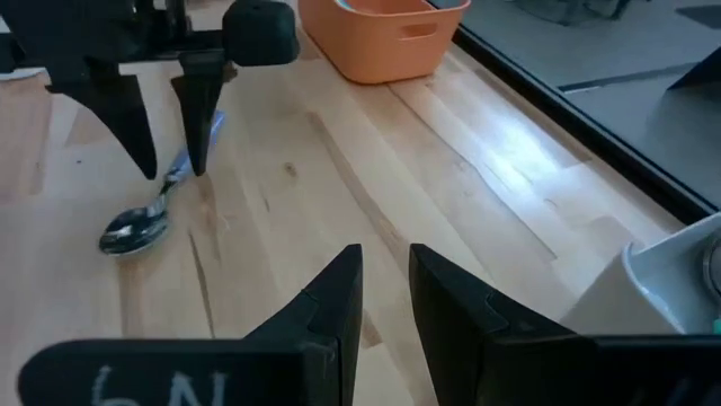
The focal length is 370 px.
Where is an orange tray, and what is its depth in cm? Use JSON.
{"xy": [381, 38], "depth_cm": 34.5}
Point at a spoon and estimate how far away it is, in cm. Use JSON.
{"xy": [136, 229], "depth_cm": 23.2}
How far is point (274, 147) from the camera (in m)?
0.314
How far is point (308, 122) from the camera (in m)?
0.341
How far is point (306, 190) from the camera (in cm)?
28.4
